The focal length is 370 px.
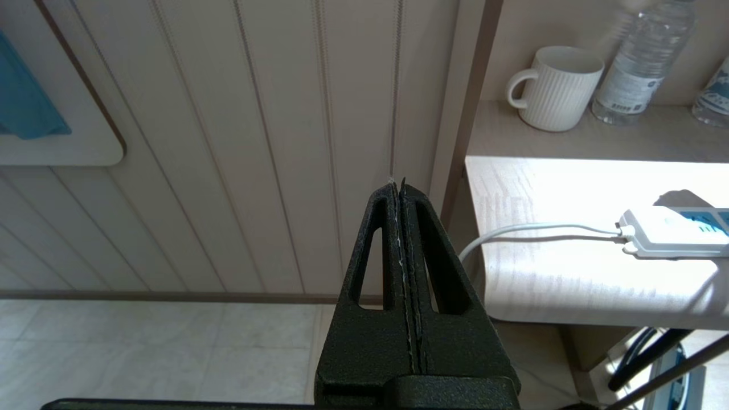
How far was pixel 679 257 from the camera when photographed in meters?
0.386

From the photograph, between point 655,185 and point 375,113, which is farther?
point 375,113

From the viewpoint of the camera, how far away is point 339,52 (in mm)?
567

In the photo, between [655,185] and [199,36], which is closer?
[655,185]

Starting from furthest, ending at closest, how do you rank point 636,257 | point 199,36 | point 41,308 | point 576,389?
point 41,308
point 576,389
point 199,36
point 636,257

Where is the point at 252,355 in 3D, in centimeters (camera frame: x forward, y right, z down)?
(99.0, -29.4, 40.1)

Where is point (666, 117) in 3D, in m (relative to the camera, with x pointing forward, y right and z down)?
(0.565, 0.465, -0.134)

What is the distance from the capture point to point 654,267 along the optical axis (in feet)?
1.247

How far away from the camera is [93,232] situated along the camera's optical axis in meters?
0.882

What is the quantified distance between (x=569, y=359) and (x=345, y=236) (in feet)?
2.266

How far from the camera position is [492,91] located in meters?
0.588

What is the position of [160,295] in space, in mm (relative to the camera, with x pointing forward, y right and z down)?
(1083, -591, 264)

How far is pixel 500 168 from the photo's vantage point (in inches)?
18.79

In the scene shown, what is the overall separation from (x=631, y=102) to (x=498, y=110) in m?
0.179

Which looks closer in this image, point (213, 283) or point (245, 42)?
point (245, 42)

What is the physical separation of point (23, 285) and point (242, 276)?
0.641m

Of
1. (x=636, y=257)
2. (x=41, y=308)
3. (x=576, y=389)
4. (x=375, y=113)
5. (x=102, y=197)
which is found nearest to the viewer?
(x=636, y=257)

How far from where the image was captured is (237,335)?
3.369 ft

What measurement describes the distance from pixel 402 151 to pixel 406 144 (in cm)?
1.7

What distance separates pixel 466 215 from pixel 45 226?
38.02 inches

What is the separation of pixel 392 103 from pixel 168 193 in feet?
1.669

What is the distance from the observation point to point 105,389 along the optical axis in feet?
3.109

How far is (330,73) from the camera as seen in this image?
590 mm
